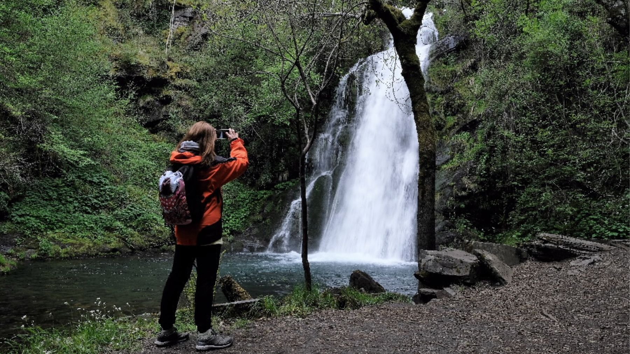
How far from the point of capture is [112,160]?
17.0 m

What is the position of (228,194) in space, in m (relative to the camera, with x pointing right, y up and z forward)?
(-4.01, -0.83, 18.72)

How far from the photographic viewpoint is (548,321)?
13.4 ft

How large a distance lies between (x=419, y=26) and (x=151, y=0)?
23.1 metres

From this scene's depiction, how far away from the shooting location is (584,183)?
945cm

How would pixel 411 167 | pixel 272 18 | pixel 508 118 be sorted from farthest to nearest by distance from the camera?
pixel 411 167
pixel 508 118
pixel 272 18

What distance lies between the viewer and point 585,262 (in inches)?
267

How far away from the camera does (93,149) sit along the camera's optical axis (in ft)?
53.3

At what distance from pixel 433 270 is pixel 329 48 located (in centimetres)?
697

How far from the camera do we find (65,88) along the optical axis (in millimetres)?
14805

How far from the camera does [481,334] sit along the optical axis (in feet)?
12.3

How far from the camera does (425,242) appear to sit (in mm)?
6211

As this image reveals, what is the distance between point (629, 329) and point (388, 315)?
220cm

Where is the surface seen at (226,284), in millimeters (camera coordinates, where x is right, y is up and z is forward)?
(-1192, -1448, 5434)

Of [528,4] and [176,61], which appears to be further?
[176,61]

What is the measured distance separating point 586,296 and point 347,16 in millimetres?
5173

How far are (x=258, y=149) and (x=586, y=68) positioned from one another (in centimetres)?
1325

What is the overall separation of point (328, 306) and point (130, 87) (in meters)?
18.2

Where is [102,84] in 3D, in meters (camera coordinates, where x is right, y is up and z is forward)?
(-9.00, 3.95, 17.16)

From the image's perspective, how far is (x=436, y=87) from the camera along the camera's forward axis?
15.2 metres

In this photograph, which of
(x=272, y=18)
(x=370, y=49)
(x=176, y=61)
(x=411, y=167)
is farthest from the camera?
(x=176, y=61)

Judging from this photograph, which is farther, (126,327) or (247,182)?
(247,182)

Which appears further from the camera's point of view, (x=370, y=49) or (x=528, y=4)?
(x=370, y=49)
